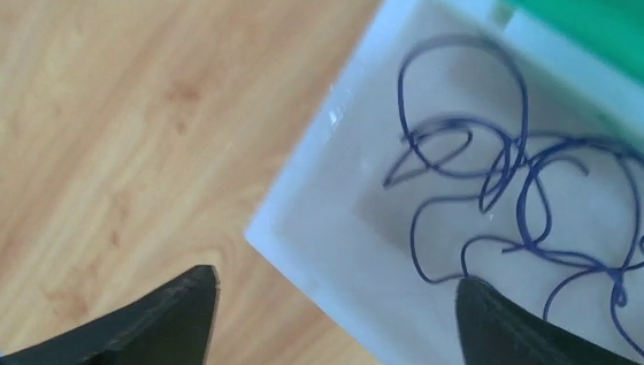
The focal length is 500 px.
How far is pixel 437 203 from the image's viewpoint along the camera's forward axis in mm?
232

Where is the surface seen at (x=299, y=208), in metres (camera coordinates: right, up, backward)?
(-0.008, -0.010, -0.183)

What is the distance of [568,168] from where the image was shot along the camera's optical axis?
208 mm

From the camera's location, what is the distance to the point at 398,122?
191mm

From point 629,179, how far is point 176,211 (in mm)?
245

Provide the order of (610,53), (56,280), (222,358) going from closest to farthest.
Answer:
(610,53) < (222,358) < (56,280)

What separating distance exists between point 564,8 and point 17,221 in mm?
394

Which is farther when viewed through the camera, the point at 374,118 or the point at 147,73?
the point at 147,73

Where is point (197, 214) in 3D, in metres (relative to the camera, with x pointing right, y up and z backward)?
(-0.076, -0.020, -0.305)

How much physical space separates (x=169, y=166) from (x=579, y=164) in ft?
0.75

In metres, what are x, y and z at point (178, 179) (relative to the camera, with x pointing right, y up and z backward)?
(-0.088, 0.002, -0.309)

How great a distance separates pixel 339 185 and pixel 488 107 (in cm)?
8.3

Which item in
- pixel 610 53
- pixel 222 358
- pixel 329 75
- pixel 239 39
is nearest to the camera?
pixel 610 53

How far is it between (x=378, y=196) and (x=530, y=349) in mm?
129

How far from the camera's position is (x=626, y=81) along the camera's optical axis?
0.13 meters

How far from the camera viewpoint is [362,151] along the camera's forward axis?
187mm

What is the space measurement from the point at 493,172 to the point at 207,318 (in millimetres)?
143

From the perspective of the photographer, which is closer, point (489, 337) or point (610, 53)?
point (489, 337)

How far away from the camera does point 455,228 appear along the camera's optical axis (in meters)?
0.23

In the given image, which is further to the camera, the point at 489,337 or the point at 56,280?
the point at 56,280

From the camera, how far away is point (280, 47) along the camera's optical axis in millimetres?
272

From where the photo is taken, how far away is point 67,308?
0.37 metres

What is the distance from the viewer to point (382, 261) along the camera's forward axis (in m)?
0.20
